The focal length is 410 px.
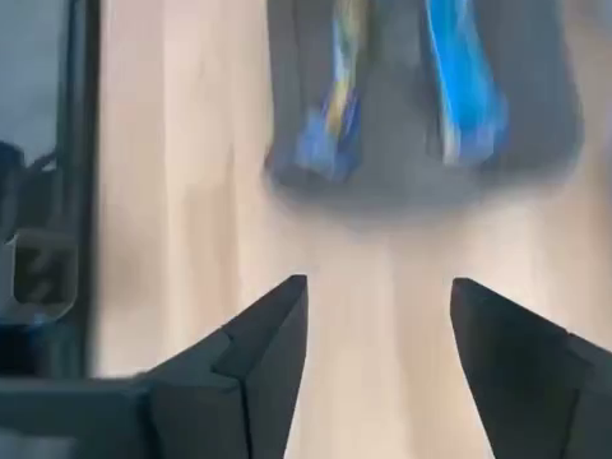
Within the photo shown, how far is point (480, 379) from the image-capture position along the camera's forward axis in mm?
83

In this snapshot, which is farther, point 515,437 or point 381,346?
point 381,346

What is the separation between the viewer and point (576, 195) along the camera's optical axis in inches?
9.12

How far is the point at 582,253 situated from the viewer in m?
0.226

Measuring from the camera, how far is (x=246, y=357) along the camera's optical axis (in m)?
0.064

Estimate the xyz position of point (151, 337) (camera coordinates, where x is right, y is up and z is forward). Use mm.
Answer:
(-93, -65, 256)

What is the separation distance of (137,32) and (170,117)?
0.228ft

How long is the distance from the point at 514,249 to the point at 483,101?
0.296 feet

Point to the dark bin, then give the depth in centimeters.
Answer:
(417, 102), 25.3 centimeters

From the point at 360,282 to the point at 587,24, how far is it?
217 mm

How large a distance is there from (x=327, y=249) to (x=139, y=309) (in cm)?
12.0

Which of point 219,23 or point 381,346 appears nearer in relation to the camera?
point 381,346

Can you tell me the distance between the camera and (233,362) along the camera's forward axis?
0.063 m

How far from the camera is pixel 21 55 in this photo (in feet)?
0.980

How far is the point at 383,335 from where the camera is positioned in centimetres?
23.6

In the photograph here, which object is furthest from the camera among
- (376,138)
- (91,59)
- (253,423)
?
(91,59)

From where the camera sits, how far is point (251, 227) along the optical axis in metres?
0.257

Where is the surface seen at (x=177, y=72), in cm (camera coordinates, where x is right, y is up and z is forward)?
(-8.4, 10.5, 28.1)
